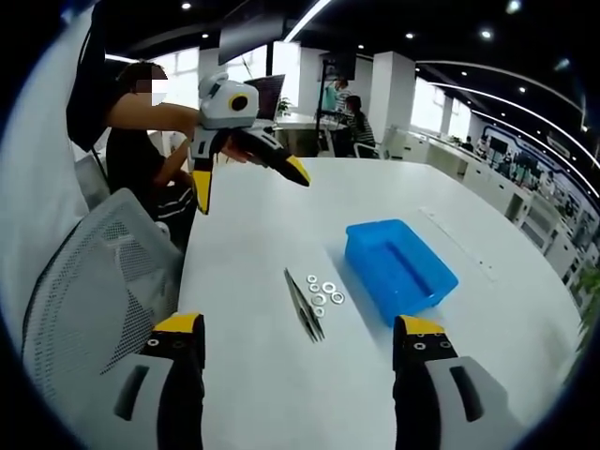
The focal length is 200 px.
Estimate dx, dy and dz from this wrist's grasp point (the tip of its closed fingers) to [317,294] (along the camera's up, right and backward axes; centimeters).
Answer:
(-2.8, 1.8, -13.4)

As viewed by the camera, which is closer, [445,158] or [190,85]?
[445,158]

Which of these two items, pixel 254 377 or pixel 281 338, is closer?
pixel 254 377

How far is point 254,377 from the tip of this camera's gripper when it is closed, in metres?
0.115

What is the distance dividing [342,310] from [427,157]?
3133 millimetres

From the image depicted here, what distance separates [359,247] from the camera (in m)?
0.276

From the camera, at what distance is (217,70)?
18.8 cm

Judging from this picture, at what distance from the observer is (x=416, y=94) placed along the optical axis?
352.5cm

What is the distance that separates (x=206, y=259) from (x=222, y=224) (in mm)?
99

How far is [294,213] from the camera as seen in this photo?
425 mm

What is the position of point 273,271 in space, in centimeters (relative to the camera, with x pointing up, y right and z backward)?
(-6.4, -4.2, -29.0)

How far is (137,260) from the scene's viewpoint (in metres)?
0.209

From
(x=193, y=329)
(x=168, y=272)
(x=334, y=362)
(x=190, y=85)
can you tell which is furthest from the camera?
(x=190, y=85)

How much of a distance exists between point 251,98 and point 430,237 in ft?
1.448

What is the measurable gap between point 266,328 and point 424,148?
3.267 meters

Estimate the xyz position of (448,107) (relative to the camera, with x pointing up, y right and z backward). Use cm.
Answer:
(363.7, 440.7, -382.7)

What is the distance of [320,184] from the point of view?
0.558 m

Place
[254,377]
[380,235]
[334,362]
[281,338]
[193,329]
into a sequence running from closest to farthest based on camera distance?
1. [193,329]
2. [254,377]
3. [334,362]
4. [281,338]
5. [380,235]

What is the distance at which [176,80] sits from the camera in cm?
268.4

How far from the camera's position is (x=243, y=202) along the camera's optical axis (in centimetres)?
45.1

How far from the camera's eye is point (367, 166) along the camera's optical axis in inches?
29.65

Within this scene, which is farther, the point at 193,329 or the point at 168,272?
the point at 168,272

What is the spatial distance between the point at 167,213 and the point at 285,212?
0.601m

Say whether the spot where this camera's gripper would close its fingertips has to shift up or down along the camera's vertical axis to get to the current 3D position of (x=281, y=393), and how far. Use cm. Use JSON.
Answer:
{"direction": "down", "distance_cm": 10.6}

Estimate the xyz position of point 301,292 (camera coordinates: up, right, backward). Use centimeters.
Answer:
(-8.8, 0.0, -26.2)

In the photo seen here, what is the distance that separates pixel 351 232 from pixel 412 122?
5.285 meters

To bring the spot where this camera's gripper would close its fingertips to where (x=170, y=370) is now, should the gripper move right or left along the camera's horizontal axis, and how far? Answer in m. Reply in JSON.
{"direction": "left", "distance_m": 0.055}
